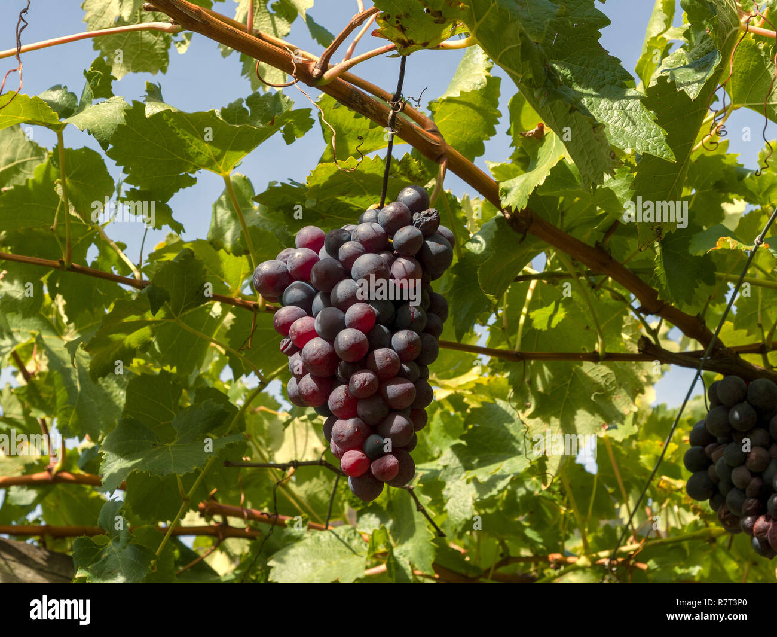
> Would you say the green grape leaf at (164, 452) is behind the grape bunch at (365, 333), depth-wise, from the camera's view?
Yes.
> Could you estimate how far point (590, 20) is from the camera?
65.9 cm.
> Point (358, 245) is how far from the camera?
67.1 cm.
> From the camera, how far is the grape stem at (64, 201)?
87.4 cm.
